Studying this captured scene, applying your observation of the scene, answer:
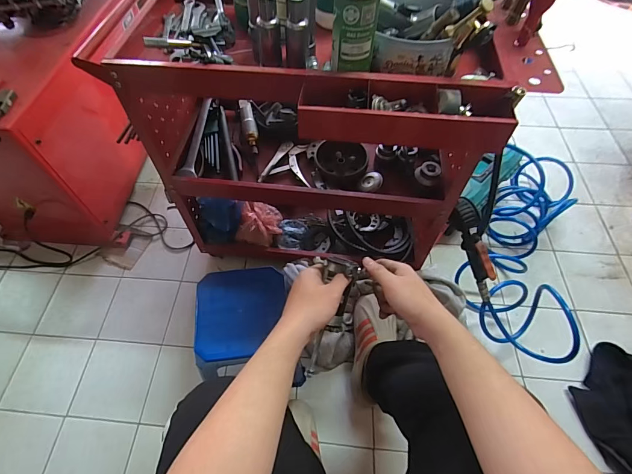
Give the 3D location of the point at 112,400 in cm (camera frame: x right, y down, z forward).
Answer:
(-55.9, 44.6, 95.7)

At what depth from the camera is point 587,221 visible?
4.435 ft

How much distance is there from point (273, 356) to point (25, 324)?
1071 millimetres

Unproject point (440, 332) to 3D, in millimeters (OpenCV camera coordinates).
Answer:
(158, 122, 476)

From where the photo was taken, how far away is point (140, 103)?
2.345 ft

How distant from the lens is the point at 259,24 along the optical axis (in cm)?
55.9

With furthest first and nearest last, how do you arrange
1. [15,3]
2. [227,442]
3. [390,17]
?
[15,3], [390,17], [227,442]

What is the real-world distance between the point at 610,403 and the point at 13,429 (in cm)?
156.9

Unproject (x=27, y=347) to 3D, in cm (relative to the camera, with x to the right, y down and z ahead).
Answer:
(-86.9, 33.2, 102.5)

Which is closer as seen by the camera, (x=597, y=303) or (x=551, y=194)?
(x=597, y=303)

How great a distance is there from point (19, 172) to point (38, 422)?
0.70 metres

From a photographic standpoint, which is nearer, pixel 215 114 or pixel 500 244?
pixel 215 114

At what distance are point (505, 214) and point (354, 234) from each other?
0.49m

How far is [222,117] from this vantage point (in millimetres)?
986

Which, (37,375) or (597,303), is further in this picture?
(597,303)

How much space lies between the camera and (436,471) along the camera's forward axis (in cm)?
47.4

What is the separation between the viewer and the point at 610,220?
1.38m

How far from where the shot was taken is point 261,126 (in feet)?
3.23

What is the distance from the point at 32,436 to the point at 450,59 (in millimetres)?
1306

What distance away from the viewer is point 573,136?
1598mm

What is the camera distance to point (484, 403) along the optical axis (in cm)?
42.5

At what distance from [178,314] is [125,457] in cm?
37.8

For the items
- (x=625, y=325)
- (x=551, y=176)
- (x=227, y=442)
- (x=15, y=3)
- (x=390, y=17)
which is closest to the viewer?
(x=227, y=442)
